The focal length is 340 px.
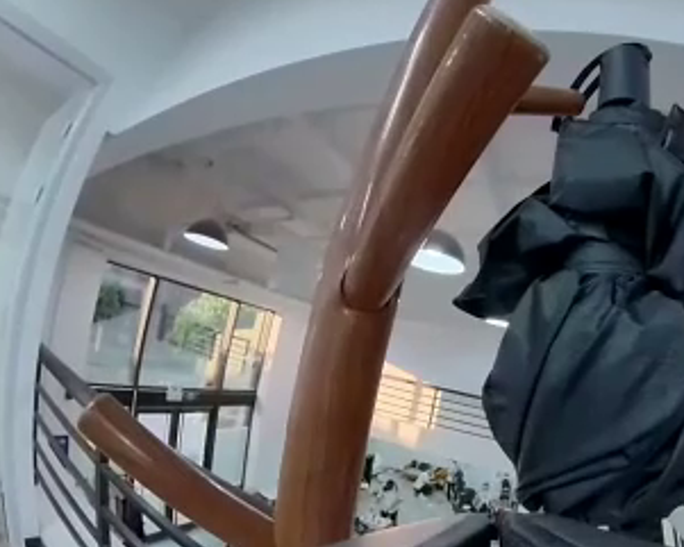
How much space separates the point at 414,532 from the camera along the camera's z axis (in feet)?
0.256

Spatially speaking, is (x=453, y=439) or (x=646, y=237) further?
(x=453, y=439)

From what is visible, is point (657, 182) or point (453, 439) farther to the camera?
point (453, 439)

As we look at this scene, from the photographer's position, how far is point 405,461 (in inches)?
229.64

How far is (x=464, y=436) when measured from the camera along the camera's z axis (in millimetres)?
5353

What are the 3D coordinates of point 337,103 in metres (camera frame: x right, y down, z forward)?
(-0.042, -0.566, 1.185)

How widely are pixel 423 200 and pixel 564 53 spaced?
0.913 metres

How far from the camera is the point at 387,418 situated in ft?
20.249

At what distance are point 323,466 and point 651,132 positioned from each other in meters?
0.191

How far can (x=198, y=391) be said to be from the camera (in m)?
6.022

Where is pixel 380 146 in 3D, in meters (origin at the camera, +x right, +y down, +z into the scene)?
(0.012, -0.048, 0.132)

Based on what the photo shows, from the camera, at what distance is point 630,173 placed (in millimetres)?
102

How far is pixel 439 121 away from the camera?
71 mm

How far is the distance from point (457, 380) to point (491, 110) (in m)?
6.146

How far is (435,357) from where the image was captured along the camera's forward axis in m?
5.887

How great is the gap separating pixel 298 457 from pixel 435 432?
6410mm

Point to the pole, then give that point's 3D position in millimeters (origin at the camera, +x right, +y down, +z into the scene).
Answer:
[396, 223], at (14, -14, 94)

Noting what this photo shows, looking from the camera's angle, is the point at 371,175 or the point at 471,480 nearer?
the point at 371,175
